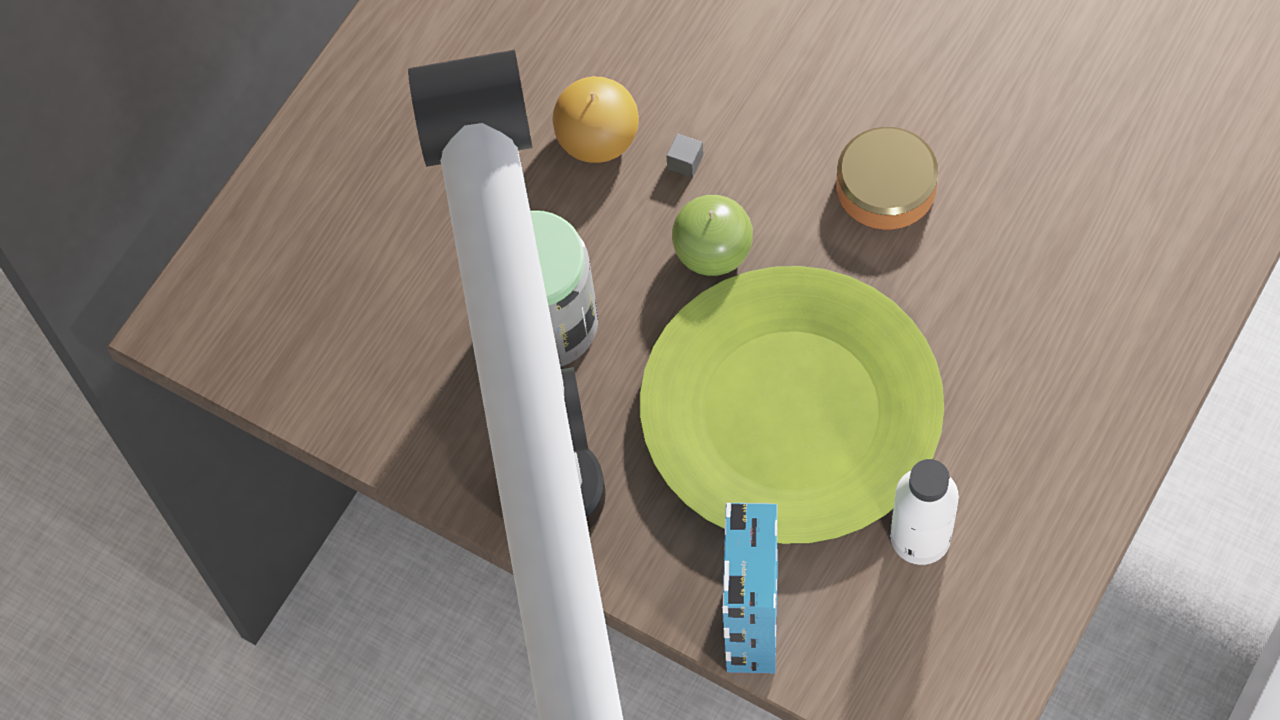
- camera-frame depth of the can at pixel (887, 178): 2.00 meters.
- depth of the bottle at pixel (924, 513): 1.80 meters.
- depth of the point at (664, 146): 2.06 meters.
